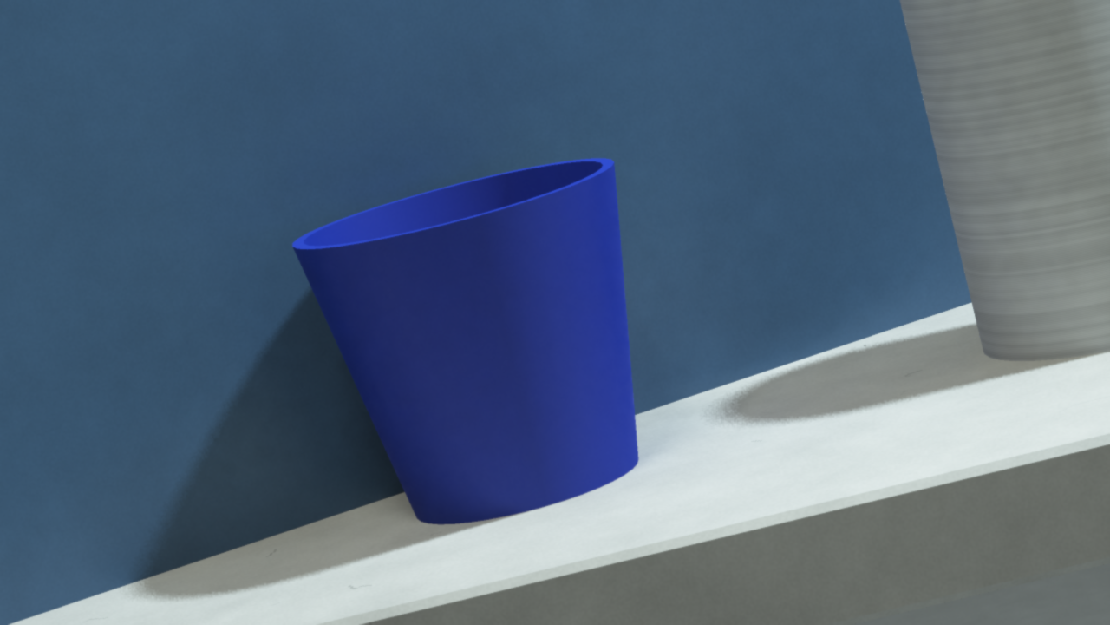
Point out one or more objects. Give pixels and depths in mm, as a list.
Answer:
- cup (487,337): 831 mm

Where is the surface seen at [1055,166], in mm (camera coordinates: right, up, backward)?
(128, 37, -852)

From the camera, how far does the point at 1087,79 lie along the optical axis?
0.846 meters

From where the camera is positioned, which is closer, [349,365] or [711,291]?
[349,365]

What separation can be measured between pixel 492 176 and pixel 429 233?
0.083 m

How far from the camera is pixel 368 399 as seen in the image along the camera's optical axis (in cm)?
85.8

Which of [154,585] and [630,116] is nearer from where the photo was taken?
[154,585]

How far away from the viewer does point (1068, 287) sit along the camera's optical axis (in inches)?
33.79

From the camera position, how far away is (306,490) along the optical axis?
90.1 cm

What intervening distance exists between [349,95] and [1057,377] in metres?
0.206

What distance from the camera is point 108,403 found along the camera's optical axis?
2.886 ft

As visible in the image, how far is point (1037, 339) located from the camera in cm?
86.8

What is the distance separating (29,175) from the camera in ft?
2.850

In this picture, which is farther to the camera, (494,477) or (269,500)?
(269,500)

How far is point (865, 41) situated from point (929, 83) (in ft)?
0.283

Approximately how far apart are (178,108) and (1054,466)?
0.260m

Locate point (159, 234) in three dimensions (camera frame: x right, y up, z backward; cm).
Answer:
(-10.5, 2.1, -88.3)

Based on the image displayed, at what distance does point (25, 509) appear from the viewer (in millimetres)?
872
